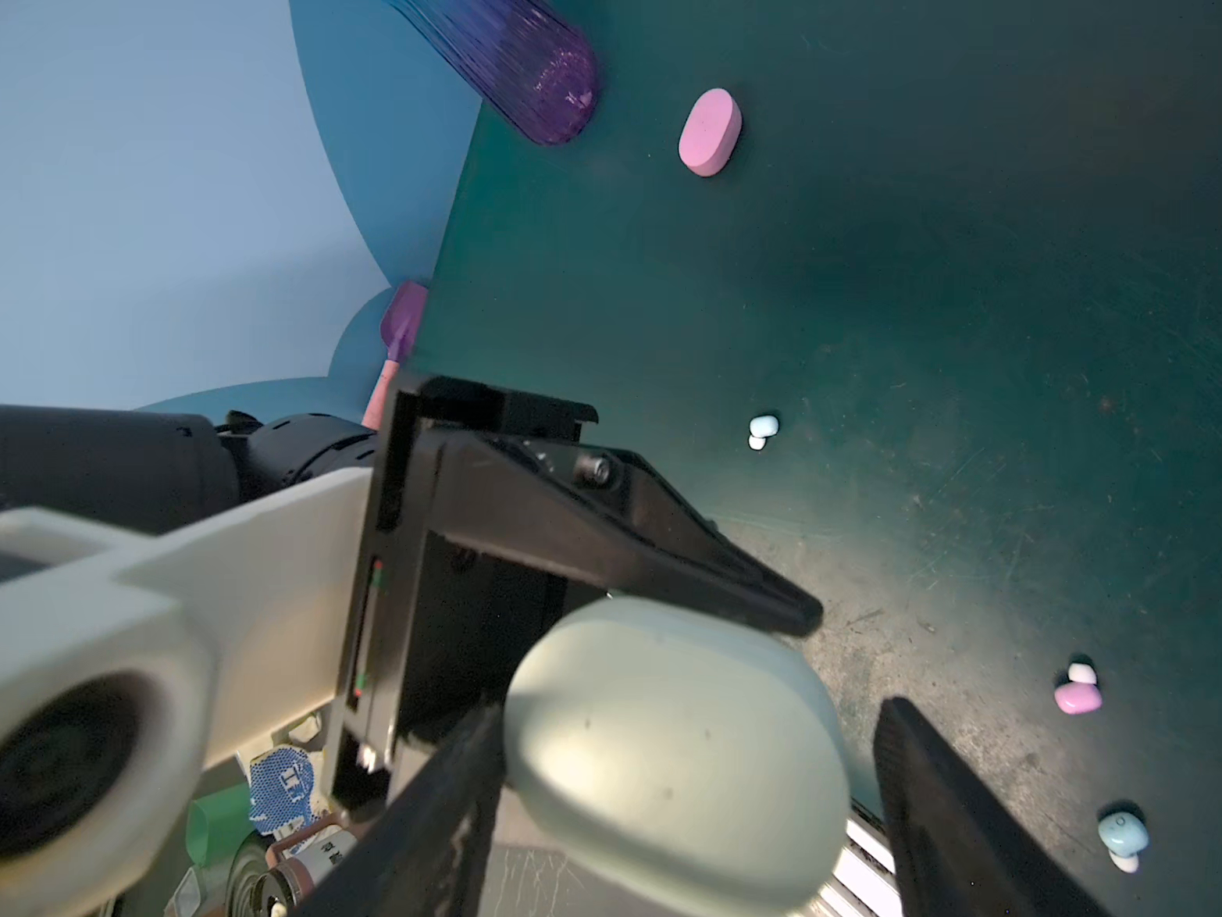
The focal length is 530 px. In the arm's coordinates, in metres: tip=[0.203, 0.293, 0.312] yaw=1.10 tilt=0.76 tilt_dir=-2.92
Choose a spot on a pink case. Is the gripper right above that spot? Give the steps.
Pink case: at (712, 128)
Spot straight below the gripper: (673, 739)
Gap right in the picture ~ -0.129 m (as if seen from straight overhead; perspective puts the point's pixel right of the landing spot)
Gap up in the picture ~ 0.313 m
Picture right, in the arm's axes = (cos(yaw), sin(yaw)) = (cos(1.10), sin(1.10)) = (0.454, 0.891)
Picture up, in the arm's axes = (-sin(yaw), cos(yaw)) = (-0.891, 0.454)
Move = gap right * picture right + gap up * picture up = -0.129 * (0.454, 0.891) + 0.313 * (-0.891, 0.454) = (-0.337, 0.027) m
Target = tip + move = (0.203, 0.293) + (-0.337, 0.027) = (-0.134, 0.320) m
Length of the move = sqrt((-0.337)**2 + 0.027**2) = 0.338 m
Lined up (within 0.02 m)? 0.338 >= 0.02, so no
